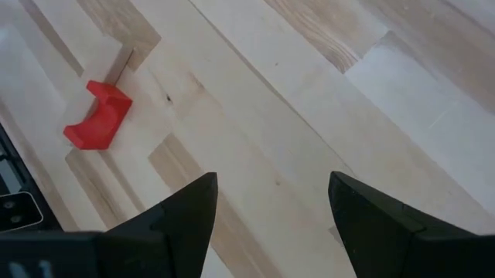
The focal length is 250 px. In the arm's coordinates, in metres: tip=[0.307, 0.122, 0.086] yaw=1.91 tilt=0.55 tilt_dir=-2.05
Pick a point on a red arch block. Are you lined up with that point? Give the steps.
Red arch block: pixel (90, 134)
Spot straight below the gripper: (310, 169)
Error right in the image ~ -0.207 m
Error up in the image ~ 0.029 m
Image right, in the arm's axes = (cos(yaw), sin(yaw)) = (cos(1.91), sin(1.91)) = (-0.333, 0.943)
Image up, in the arm's axes = (-sin(yaw), cos(yaw)) = (-0.943, -0.333)
Move = error right * image right + error up * image up = -0.207 * (-0.333, 0.943) + 0.029 * (-0.943, -0.333) = (0.042, -0.205) m
New position = tip + move = (0.307, 0.122) + (0.042, -0.205) = (0.349, -0.083) m
Length of the move = sqrt(0.042**2 + (-0.205)**2) = 0.209 m
Lined up (within 0.02 m)? 0.209 >= 0.02, so no
